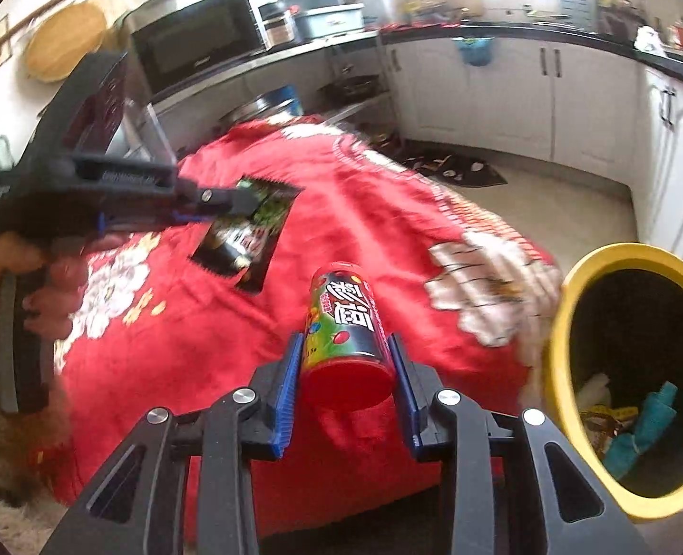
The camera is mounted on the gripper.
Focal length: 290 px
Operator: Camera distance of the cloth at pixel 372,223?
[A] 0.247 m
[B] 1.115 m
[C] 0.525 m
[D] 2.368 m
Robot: A
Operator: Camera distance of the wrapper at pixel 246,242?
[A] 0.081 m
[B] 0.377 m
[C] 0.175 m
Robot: C
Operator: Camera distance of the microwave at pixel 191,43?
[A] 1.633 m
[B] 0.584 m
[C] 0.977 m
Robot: B
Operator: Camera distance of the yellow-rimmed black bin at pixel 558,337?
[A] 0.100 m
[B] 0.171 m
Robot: B
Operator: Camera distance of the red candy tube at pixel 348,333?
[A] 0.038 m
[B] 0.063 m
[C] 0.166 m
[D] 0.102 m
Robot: D
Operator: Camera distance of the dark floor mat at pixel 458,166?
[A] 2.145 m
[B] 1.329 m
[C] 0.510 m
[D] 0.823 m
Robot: B
